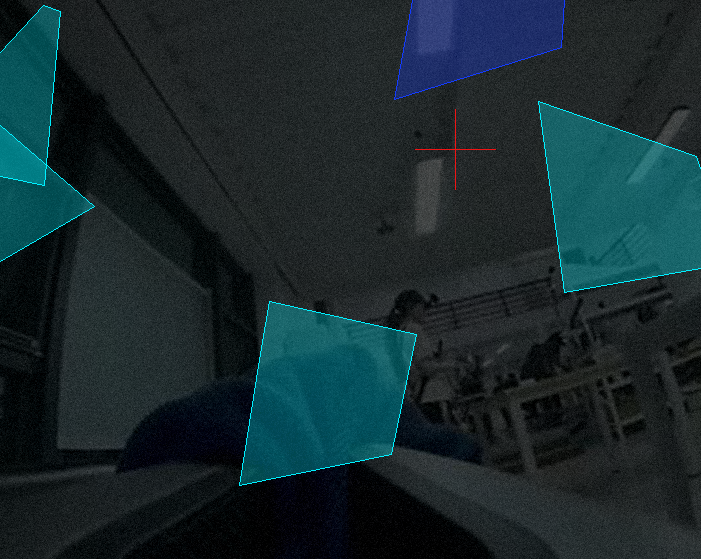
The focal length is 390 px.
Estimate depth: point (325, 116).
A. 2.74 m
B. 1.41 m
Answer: A
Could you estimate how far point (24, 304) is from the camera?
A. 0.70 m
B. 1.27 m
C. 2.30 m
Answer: B
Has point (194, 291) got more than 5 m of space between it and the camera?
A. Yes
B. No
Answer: B
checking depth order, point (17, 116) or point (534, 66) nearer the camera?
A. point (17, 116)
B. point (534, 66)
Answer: A
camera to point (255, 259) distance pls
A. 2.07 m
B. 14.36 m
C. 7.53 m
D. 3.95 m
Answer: D
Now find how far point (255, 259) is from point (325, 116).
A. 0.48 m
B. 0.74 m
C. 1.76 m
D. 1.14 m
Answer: C
